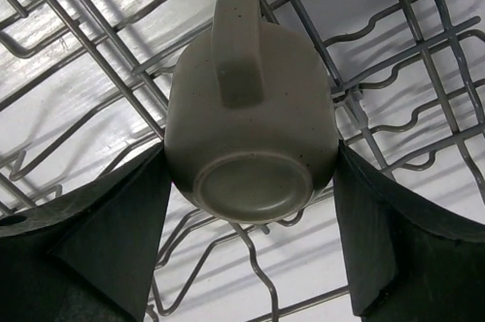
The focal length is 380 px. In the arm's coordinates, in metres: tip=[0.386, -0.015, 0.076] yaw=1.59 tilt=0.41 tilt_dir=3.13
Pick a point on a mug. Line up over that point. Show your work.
Mug: pixel (252, 137)
Going straight down, the gripper lands at: (251, 153)
Offset right in the image: about 0.001 m
Offset up in the image: about 0.024 m
Image right, in the arm's axes = (cos(yaw), sin(yaw)) = (cos(1.59), sin(1.59)) = (-0.019, 1.000)
Image up, in the arm's axes = (-sin(yaw), cos(yaw)) = (-1.000, -0.019)
Move = offset right * image right + offset up * image up = 0.001 * (-0.019, 1.000) + 0.024 * (-1.000, -0.019) = (-0.024, 0.001) m
Goal = tip + move = (0.386, -0.015) + (-0.024, 0.001) = (0.362, -0.014) m
Distance to move = sqrt((-0.024)^2 + 0.001^2) = 0.024 m
Lined up before the move (within 0.02 m)? 0.024 >= 0.02, so no
